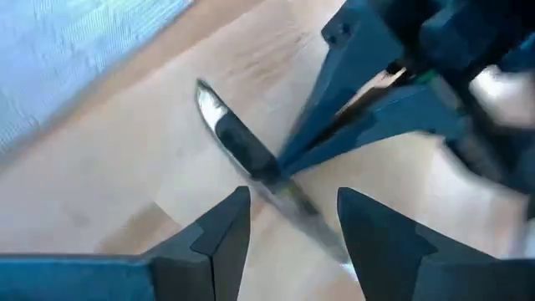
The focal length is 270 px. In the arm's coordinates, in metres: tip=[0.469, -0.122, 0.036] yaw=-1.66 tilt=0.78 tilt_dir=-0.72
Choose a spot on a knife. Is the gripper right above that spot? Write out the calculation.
Knife: at (255, 162)
Spot straight below the gripper: (251, 205)
Offset right in the image ≈ 0.001 m
Offset up in the image ≈ 0.022 m
Image right, in the arm's axes = (cos(yaw), sin(yaw)) = (cos(-1.66), sin(-1.66)) = (-0.089, -0.996)
Image up, in the arm's axes = (-sin(yaw), cos(yaw)) = (0.996, -0.089)
Move = offset right × image right + offset up × image up = 0.001 × (-0.089, -0.996) + 0.022 × (0.996, -0.089) = (0.022, -0.003) m
Goal = tip + move = (0.469, -0.122) + (0.022, -0.003) = (0.491, -0.125) m
Length of the move = √(0.022² + (-0.003)²) = 0.022 m
Lined up (within 0.02 m)? 0.022 ≥ 0.02, so no
